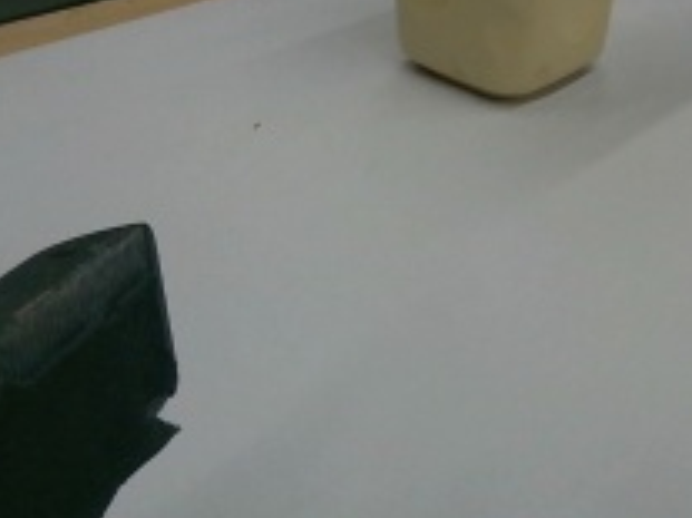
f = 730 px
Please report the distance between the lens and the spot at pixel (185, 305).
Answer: about 224 millimeters
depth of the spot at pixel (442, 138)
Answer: about 295 millimeters
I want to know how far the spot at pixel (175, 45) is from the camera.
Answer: about 387 millimeters
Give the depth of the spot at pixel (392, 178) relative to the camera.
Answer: about 274 millimeters
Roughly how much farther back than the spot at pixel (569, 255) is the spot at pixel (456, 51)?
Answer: about 84 millimeters
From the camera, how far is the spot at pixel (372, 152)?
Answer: about 290 millimeters
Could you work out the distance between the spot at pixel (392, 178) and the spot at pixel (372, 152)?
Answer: about 21 millimeters
